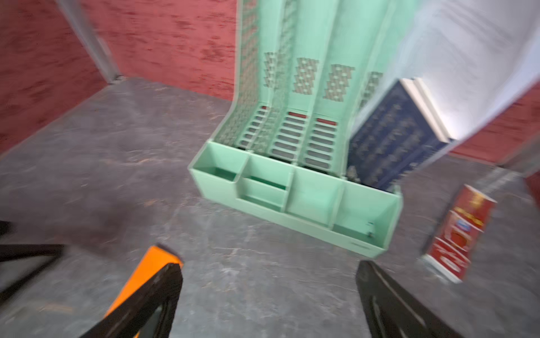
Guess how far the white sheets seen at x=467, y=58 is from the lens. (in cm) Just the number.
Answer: 21.9
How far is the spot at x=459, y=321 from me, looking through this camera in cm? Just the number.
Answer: 26.6
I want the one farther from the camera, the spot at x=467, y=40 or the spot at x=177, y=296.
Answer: spot at x=467, y=40
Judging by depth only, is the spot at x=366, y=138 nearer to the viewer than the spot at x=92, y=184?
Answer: Yes.
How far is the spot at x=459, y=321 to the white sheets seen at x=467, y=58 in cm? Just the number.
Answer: 32.7
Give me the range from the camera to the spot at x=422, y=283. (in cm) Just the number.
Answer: 29.4
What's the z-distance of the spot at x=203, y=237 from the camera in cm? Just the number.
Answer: 33.4
